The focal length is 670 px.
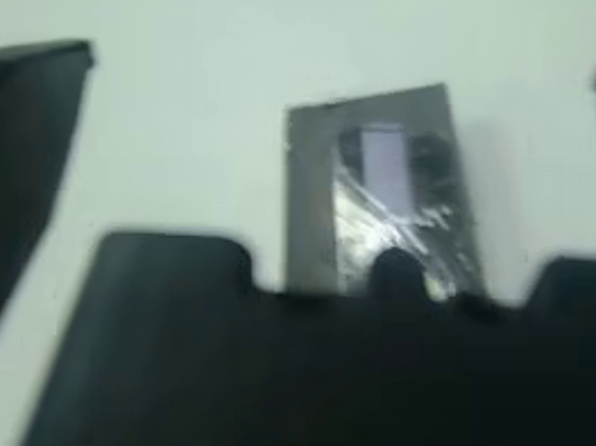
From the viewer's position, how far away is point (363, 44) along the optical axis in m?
0.277

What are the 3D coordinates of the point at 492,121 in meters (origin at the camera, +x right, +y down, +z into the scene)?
(0.072, -0.037, 0.240)

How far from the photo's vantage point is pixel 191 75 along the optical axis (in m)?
0.296

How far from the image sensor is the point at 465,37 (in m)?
0.263

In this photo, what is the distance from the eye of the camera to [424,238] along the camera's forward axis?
0.623ft

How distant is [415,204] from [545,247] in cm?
4.8

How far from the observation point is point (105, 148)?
0.939 ft

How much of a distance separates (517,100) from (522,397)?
0.211m

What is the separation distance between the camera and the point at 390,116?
21.7cm

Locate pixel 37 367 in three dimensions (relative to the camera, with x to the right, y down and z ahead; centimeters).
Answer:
(-8.6, 4.7, 24.0)

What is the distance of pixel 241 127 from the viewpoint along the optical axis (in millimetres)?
272

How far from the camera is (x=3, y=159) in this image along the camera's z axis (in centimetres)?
9.0

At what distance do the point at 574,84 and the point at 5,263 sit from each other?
0.209 metres

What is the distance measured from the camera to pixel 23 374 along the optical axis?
0.785ft

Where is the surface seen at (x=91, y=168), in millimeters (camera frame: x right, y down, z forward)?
(-85, -23, 282)
